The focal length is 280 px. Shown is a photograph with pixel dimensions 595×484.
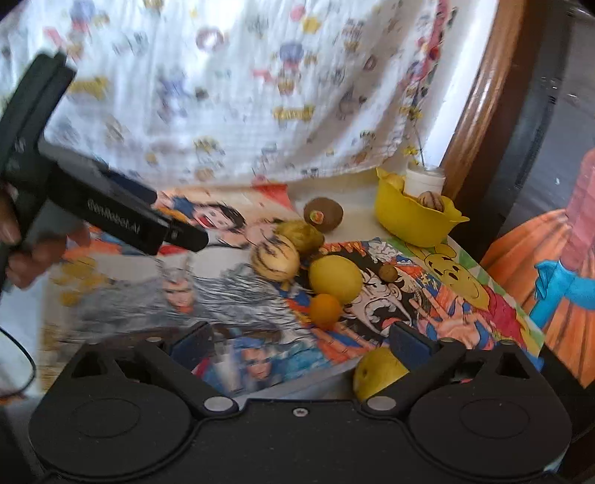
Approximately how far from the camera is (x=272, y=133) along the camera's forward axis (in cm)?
38.9

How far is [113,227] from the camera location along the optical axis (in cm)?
13.7

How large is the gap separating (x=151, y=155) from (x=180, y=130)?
51mm

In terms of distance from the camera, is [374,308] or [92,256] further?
[374,308]

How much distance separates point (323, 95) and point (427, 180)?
0.247 metres

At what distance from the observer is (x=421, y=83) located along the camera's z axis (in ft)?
1.579

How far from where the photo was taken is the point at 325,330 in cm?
28.1

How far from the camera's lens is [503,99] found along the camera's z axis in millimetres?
460

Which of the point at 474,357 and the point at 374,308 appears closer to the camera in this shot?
the point at 474,357

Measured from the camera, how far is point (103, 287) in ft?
0.688

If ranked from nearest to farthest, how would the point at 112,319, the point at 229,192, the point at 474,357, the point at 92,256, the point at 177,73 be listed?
the point at 474,357, the point at 112,319, the point at 92,256, the point at 177,73, the point at 229,192

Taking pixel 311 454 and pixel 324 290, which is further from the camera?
pixel 324 290

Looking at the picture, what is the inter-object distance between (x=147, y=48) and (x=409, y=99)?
0.484 meters

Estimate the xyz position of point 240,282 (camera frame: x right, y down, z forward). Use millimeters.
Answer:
(-64, 26, 292)

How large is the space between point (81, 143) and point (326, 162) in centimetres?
40.4

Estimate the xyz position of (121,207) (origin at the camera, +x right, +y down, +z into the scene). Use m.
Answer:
(-0.105, -0.029, 0.136)

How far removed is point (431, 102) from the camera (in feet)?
1.790

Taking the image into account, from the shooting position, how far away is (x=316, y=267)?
1.010 ft

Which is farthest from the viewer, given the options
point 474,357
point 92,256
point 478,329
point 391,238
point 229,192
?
point 391,238

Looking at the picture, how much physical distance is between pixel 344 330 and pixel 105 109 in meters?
0.390

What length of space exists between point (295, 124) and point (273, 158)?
0.213ft

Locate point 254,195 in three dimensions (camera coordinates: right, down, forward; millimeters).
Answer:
(-80, -105, 465)

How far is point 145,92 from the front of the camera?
0.258 metres
